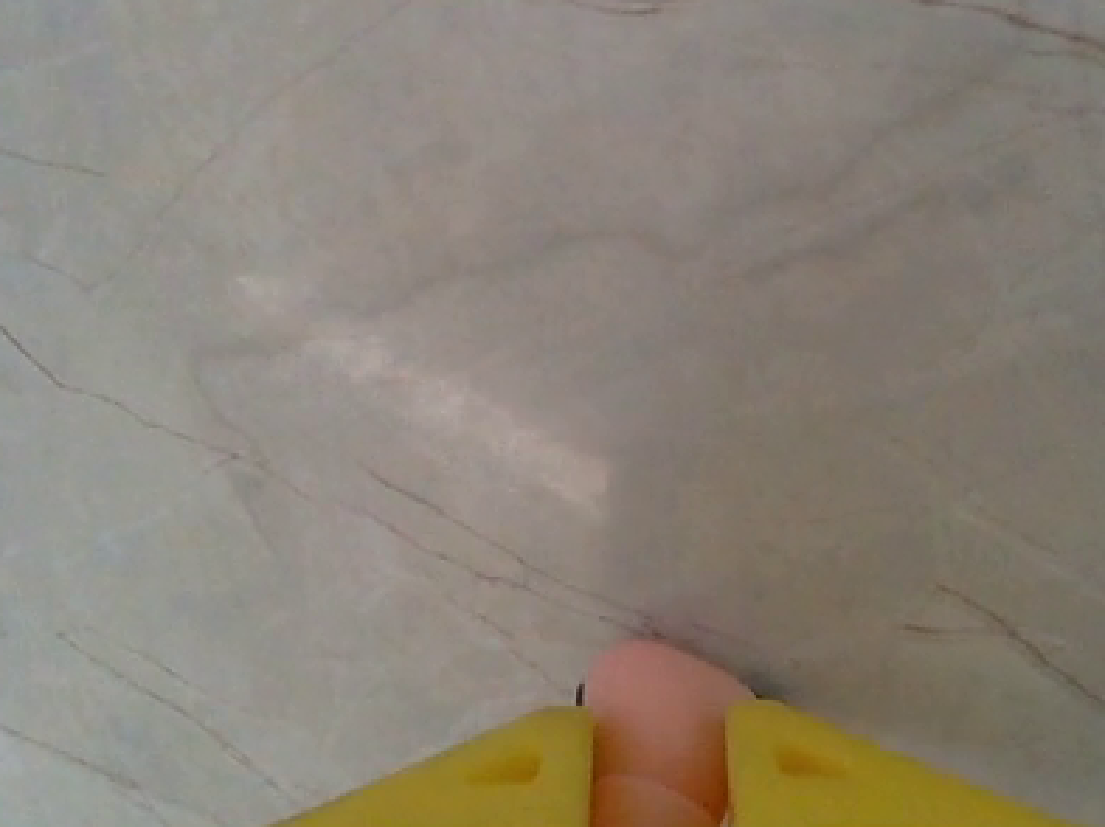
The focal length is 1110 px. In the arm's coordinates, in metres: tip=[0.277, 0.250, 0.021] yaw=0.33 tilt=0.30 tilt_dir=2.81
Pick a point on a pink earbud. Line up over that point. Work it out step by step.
Pink earbud: at (659, 704)
Where the gripper would land: (659, 766)
Error right in the image ≈ -0.001 m
Error up in the image ≈ 0.003 m
Image right, in the arm's axes = (cos(yaw), sin(yaw)) = (cos(0.33), sin(0.33)) = (0.946, 0.324)
Image up, in the arm's axes = (-sin(yaw), cos(yaw)) = (-0.324, 0.946)
Move = error right × image right + error up × image up = -0.001 × (0.946, 0.324) + 0.003 × (-0.324, 0.946) = (-0.002, 0.003) m
Goal = tip + move = (0.277, 0.250) + (-0.002, 0.003) = (0.275, 0.253) m
Distance to move = √((-0.002)² + 0.003²) = 0.004 m
Lined up already (within 0.02 m)? 0.004 < 0.02, so yes
